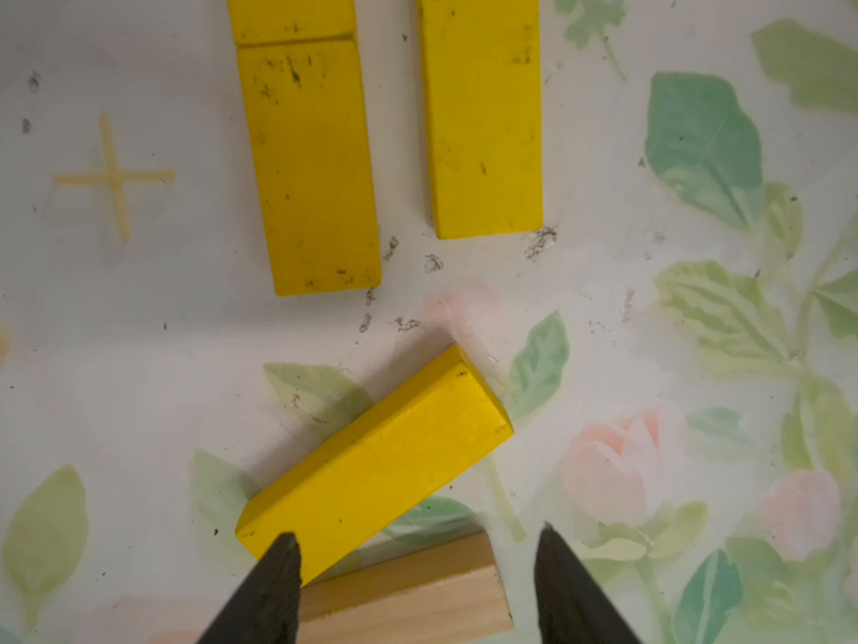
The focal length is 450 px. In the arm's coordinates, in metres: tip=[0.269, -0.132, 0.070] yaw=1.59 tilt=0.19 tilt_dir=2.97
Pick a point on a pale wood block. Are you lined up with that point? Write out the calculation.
Pale wood block: pixel (398, 611)
Going straight down, the gripper lands at: (417, 434)
Error right in the image ≈ -0.007 m
Error up in the image ≈ -0.067 m
Image right, in the arm's axes = (cos(yaw), sin(yaw)) = (cos(1.59), sin(1.59)) = (-0.019, 1.000)
Image up, in the arm's axes = (-sin(yaw), cos(yaw)) = (-1.000, -0.019)
Move = error right * image right + error up * image up = -0.007 * (-0.019, 1.000) + (-0.067) * (-1.000, -0.019) = (0.067, -0.006) m
Goal = tip + move = (0.269, -0.132) + (0.067, -0.006) = (0.336, -0.138) m
Distance to move = sqrt(0.067^2 + (-0.006)^2) = 0.067 m
Lined up (within 0.02 m)? 0.067 >= 0.02, so no
